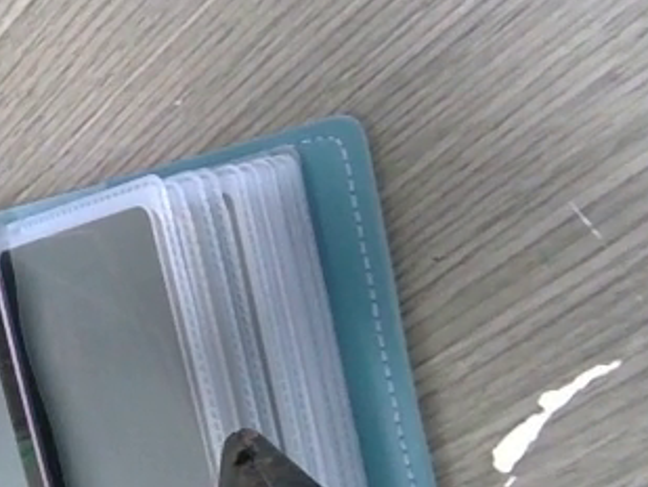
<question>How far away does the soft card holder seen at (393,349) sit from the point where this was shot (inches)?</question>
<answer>The depth is 7.1 inches.</answer>
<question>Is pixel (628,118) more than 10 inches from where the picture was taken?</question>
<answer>no</answer>
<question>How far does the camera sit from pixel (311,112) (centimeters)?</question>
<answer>The depth is 18.5 centimeters.</answer>
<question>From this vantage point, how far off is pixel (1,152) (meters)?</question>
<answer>0.209 meters from the camera.</answer>
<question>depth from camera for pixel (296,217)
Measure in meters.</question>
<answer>Around 0.179 meters.</answer>
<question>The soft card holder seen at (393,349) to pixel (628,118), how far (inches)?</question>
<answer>Approximately 2.2 inches.</answer>
